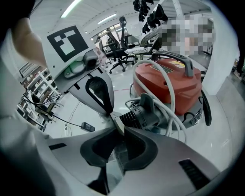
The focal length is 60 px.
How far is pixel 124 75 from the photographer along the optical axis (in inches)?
39.91

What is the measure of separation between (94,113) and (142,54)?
83.8 cm

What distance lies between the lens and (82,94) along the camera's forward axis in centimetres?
10.0

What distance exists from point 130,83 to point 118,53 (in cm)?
66.6

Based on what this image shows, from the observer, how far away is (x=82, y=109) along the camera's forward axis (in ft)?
2.59

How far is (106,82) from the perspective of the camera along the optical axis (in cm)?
13.9

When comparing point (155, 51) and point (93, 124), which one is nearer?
point (155, 51)

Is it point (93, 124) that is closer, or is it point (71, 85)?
point (71, 85)

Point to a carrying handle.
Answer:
(180, 59)

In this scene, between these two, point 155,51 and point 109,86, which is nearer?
point 109,86

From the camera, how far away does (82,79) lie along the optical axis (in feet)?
0.33

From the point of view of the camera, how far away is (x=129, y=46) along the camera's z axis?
3.712ft

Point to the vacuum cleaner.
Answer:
(168, 80)

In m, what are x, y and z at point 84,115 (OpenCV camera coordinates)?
(-0.550, 0.256, 0.703)

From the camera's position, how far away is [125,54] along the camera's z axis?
0.97 m

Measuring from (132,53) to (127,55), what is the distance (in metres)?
1.29

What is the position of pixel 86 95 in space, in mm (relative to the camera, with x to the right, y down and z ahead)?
(-73, -4, 106)

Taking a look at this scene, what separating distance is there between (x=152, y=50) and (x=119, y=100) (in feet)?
2.00

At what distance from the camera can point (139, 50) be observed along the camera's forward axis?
39.2cm
